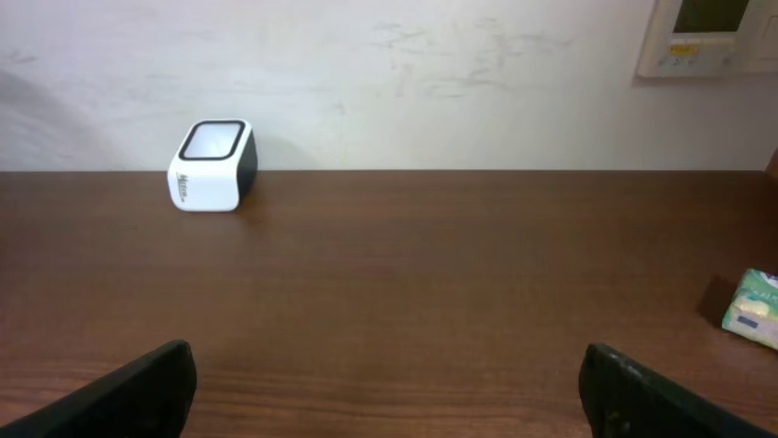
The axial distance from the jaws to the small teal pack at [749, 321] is 17.9 centimetres.
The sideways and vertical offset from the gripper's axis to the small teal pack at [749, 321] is 28.8 centimetres to the right and 13.3 centimetres down.
